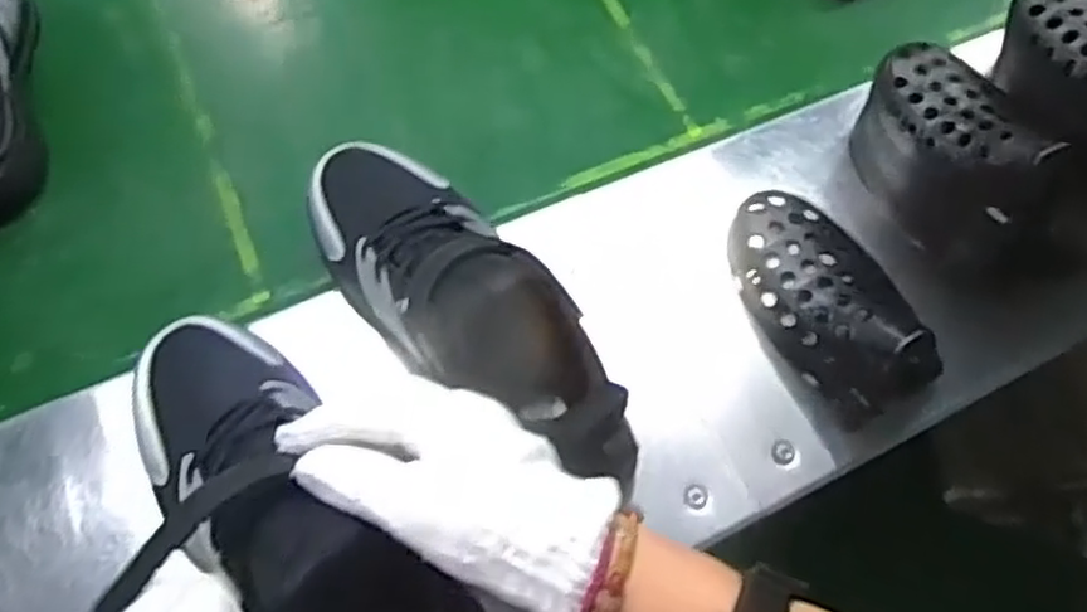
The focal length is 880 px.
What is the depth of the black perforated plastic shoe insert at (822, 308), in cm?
56.3
